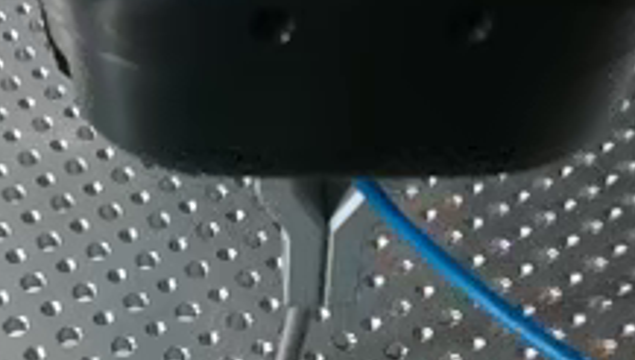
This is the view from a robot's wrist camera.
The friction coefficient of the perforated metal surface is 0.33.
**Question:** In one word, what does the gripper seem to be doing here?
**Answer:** Grasping

**Question:** distance the surface at (24, 121) and the point @ (291, 355)
**Answer:** Roughly 0.17 m.

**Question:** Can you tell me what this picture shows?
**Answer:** A dark, rounded gripper body with grey jaws hangs over a metal surface full of small holes, with a blue cable-like strand to the right and a thin grey piece below the jaws.

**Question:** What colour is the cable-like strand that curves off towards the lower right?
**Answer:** Bright blue

**Question:** please estimate depth for the surface at (261, 285)
**Answer:** Roughly 0.34 m.

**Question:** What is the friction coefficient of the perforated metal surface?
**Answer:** The perforated metal surface has a friction coefficient of 0.33.

